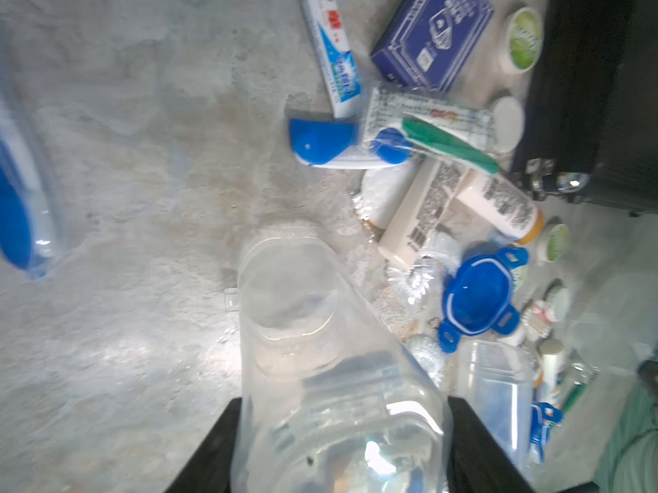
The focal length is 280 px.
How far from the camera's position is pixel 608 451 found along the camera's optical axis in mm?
614

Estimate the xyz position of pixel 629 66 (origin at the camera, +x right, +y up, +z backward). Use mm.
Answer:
(242, 136, -213)

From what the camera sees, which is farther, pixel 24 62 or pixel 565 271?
pixel 565 271

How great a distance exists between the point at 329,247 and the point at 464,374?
0.24 m

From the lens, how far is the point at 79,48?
150 millimetres

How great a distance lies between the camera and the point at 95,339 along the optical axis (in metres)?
0.18

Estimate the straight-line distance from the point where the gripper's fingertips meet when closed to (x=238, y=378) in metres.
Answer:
0.15

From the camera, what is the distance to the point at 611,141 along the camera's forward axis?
225 mm

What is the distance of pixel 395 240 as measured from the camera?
8.64 inches

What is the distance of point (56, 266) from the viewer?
166 millimetres

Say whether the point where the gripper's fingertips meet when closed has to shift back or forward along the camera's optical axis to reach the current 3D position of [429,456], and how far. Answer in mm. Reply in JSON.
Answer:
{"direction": "back", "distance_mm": 29}

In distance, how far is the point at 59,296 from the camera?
17.0cm

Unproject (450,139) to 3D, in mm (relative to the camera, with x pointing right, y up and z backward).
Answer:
(88, 73, -198)

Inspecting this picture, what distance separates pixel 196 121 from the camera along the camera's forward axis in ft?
0.57

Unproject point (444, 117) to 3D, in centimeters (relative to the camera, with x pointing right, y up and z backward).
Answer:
(8.4, 8.7, -19.7)

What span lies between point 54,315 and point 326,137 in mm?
195

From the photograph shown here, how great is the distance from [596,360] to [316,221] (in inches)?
22.62

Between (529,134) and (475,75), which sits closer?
(475,75)

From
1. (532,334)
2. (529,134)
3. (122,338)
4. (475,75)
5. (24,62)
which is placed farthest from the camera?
(532,334)

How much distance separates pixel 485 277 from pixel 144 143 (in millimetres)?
315

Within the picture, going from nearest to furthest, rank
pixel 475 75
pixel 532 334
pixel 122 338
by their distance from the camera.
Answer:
1. pixel 122 338
2. pixel 475 75
3. pixel 532 334

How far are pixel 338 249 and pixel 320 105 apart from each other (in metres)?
0.10

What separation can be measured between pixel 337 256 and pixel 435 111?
124 mm

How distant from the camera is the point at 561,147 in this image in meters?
0.23

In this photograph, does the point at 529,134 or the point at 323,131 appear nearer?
the point at 323,131

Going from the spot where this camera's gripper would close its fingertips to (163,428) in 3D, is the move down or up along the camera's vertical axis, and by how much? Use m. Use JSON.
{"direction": "down", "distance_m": 0.075}

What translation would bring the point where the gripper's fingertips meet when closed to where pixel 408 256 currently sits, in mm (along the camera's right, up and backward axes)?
(60, 44, -128)
